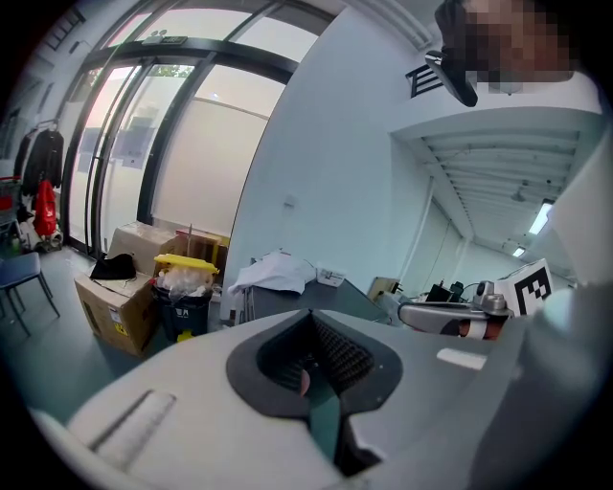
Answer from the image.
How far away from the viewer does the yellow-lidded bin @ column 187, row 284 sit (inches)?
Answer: 26.0 inches
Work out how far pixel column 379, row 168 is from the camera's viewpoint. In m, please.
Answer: 1.304 metres
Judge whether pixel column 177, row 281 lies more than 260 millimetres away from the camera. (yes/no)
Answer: yes
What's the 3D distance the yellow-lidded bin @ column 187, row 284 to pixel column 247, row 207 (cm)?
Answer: 63.2 centimetres
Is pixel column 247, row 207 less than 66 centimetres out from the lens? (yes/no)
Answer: no
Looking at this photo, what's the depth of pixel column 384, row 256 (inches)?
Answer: 66.0 inches
